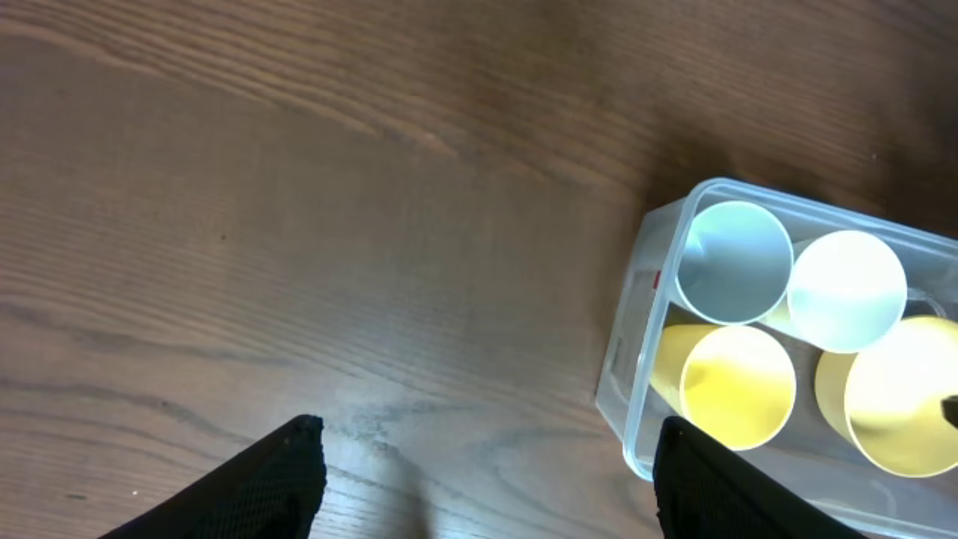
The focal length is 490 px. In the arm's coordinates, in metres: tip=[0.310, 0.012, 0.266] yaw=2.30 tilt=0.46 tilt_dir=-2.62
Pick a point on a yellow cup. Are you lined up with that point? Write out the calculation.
Yellow cup: pixel (723, 373)
Spot straight below the gripper: (444, 311)
Offset right in the image ≈ 0.186 m
Offset up in the image ≈ -0.037 m
Image right, in the arm's axes = (cos(yaw), sin(yaw)) = (cos(2.30), sin(2.30)) = (-0.666, 0.746)
Image up, in the arm's axes = (-sin(yaw), cos(yaw)) = (-0.746, -0.666)
Move = offset right * image right + offset up * image up = 0.186 * (-0.666, 0.746) + (-0.037) * (-0.746, -0.666) = (-0.096, 0.163) m
Goal = tip + move = (0.310, 0.012) + (-0.096, 0.163) = (0.214, 0.175) m
Distance to move = sqrt((-0.096)^2 + 0.163^2) = 0.189 m
Lined up (within 0.02 m)? 0.189 >= 0.02, so no
